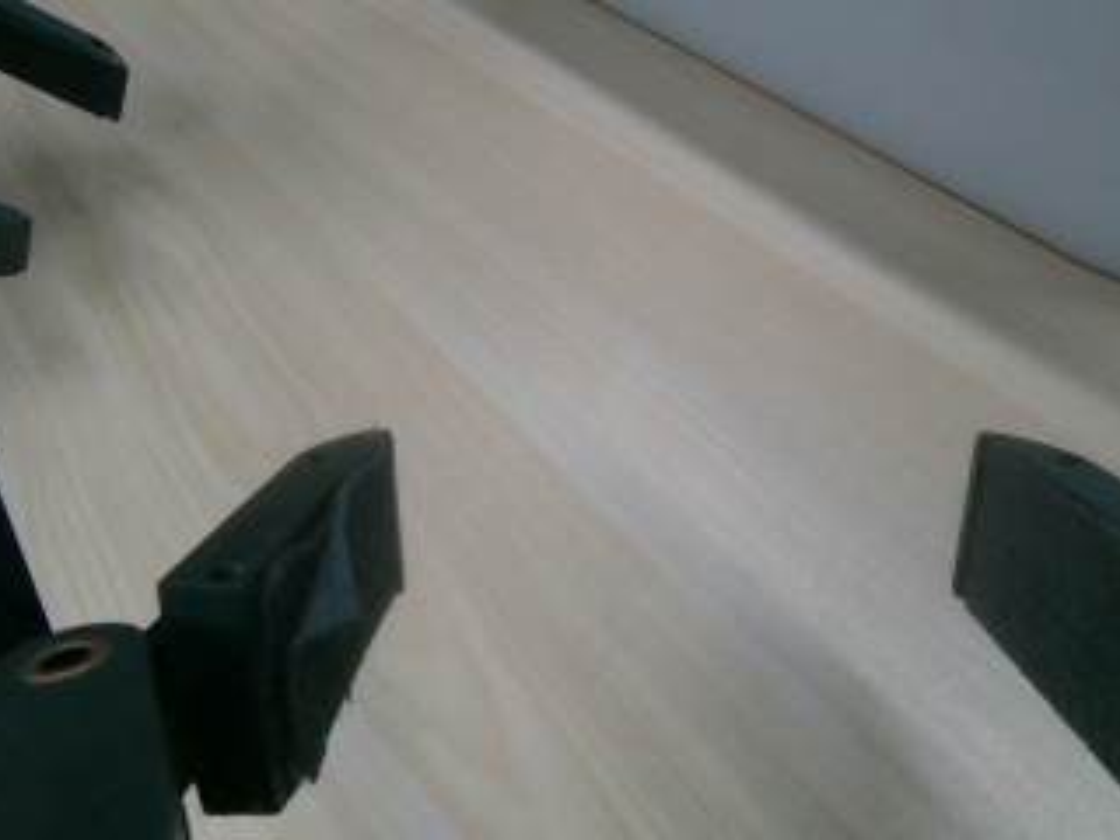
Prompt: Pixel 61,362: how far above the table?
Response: 0 millimeters.

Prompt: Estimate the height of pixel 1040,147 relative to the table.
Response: 29 millimeters.

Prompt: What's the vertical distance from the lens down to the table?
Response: 150 millimeters.

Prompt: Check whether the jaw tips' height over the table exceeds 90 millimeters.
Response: Nope.

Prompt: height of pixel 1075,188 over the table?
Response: 22 millimeters.

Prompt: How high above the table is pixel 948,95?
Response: 32 millimeters.

